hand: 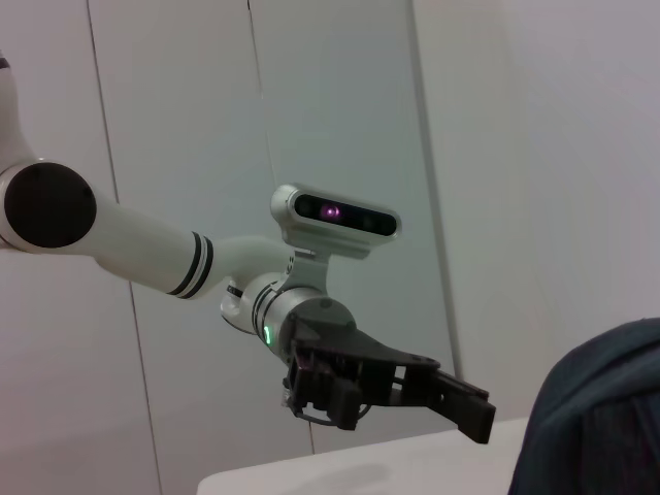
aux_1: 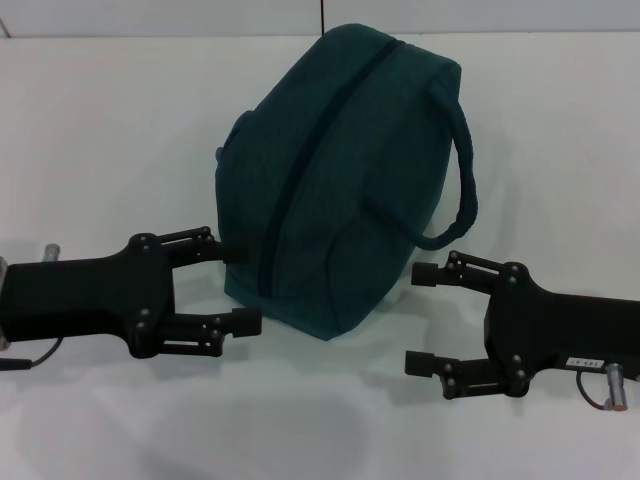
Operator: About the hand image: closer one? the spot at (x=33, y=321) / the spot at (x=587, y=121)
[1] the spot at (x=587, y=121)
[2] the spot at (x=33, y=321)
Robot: [1]
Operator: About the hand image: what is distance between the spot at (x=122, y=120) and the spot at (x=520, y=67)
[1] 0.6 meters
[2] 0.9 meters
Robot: [2]
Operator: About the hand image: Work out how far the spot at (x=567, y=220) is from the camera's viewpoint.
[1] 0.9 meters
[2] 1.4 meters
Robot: [1]
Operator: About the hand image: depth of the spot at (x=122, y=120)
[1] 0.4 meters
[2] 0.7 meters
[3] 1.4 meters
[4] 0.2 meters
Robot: [3]
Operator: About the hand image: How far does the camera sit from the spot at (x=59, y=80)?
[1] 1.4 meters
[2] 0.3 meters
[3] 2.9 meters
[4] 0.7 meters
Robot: [1]
